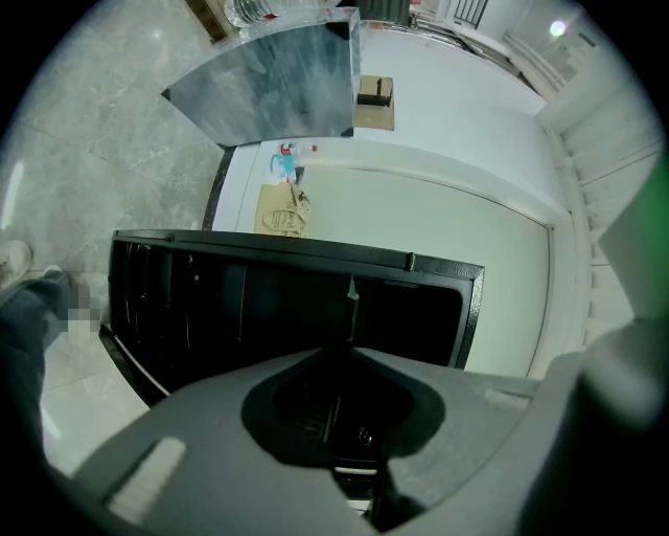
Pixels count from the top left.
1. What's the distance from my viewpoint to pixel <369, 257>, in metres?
Its depth is about 0.173 metres.
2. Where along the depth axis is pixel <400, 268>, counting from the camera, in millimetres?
About 170 millimetres from the camera.
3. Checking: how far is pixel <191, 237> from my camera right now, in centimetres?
Its depth is about 19.8 centimetres.
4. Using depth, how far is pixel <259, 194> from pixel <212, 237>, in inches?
Roughly 23.0 inches.
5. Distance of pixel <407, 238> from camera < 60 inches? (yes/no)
Yes.
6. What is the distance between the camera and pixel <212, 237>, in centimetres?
Maybe 19.3 centimetres.
